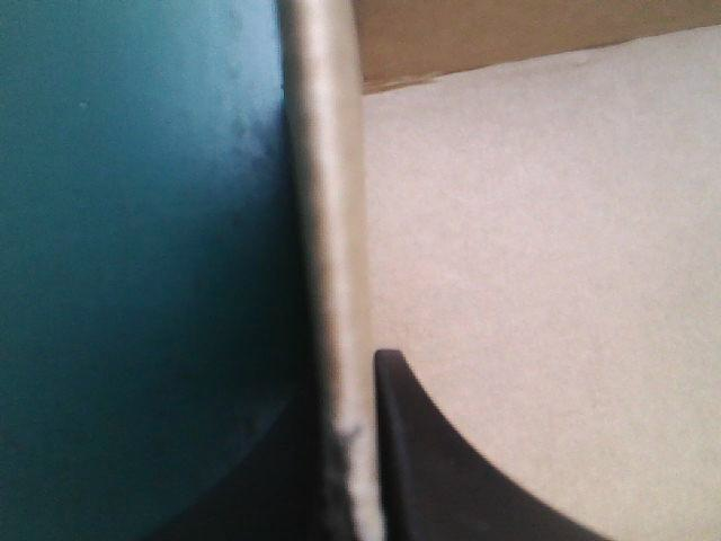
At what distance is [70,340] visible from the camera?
0.425 ft

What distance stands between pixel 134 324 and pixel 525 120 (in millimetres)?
103

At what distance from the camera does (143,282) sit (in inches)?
5.13

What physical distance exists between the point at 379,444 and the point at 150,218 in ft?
0.24

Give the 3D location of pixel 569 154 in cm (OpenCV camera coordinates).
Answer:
(5.1, -2.1, 13.5)

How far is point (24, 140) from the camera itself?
123 mm

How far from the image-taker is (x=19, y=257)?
0.412ft

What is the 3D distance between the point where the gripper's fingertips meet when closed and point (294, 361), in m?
0.02

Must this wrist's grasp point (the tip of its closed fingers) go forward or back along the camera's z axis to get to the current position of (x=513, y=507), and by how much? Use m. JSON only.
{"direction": "back", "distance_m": 0.056}

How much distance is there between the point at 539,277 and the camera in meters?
0.14

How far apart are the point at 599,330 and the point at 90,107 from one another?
134 millimetres

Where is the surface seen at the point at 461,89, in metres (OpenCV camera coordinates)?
(0.024, -0.035, 0.129)

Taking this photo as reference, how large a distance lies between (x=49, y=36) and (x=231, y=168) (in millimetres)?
47

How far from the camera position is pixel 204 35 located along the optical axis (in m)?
0.13

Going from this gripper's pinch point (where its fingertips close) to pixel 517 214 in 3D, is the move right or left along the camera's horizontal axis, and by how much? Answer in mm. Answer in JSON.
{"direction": "right", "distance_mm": 38}

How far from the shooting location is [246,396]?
0.448ft

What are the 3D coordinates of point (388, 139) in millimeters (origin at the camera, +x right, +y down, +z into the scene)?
(7, -24, 128)

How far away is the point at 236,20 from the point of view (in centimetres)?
12.7

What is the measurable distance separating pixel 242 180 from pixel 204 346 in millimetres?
41

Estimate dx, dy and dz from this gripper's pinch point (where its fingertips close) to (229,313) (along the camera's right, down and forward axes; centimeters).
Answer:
(-3.2, -1.5, 1.4)

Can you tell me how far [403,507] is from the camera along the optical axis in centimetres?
6.4

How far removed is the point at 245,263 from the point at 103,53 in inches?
2.17
